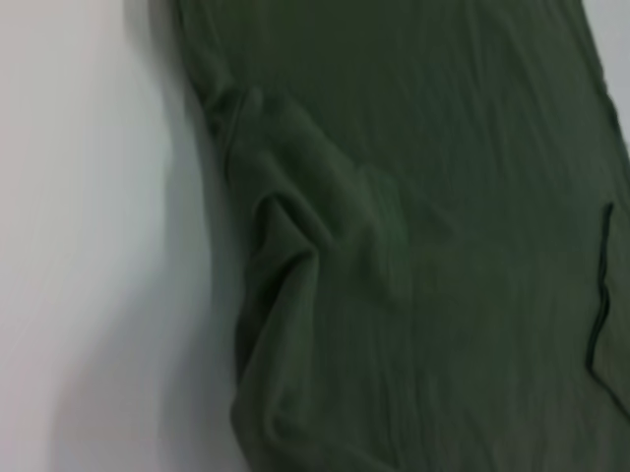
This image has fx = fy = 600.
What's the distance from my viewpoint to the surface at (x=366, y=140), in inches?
12 in or so.
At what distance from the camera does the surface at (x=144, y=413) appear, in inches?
Roughly 7 in from the viewpoint.
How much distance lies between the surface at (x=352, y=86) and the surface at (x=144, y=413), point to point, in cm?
The distance is about 19 cm.
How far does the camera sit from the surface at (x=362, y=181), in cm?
Approximately 25 cm.
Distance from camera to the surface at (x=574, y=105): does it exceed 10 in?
yes
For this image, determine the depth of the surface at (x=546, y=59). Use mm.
500 mm or so.
